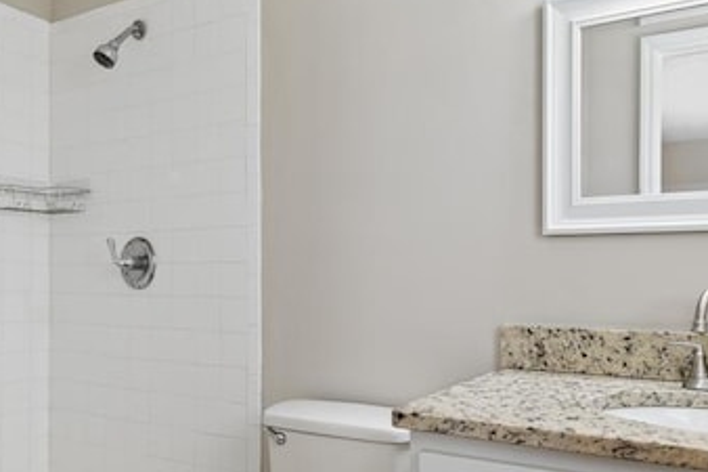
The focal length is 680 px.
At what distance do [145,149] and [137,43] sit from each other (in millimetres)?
351

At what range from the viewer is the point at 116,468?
7.27 feet

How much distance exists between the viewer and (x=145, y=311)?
2.17 m

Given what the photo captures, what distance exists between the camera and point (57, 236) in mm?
2421

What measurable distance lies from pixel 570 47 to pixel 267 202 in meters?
0.90

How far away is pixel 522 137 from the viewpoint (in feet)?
5.21

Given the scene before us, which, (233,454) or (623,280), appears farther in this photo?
(233,454)

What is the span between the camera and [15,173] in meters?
2.37

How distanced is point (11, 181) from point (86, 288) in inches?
17.5

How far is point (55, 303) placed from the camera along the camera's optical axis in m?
2.41

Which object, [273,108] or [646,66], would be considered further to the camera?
[273,108]

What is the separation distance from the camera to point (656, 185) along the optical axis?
4.76 feet

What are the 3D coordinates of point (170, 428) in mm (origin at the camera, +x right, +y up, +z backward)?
(-572, -604, -2096)

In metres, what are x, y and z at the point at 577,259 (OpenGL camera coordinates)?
(0.50, -0.05, -1.52)

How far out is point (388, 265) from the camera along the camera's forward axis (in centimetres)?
175

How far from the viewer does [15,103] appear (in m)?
2.39

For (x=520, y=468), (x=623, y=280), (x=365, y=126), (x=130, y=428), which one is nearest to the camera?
(x=520, y=468)

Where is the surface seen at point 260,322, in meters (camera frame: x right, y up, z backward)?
(-0.27, -0.25, -1.96)

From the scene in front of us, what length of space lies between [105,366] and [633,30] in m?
1.84

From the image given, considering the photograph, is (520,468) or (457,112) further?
(457,112)

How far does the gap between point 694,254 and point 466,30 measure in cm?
73

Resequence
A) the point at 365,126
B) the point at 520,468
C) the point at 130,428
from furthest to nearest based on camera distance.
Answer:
the point at 130,428 → the point at 365,126 → the point at 520,468

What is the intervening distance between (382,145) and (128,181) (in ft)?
3.06
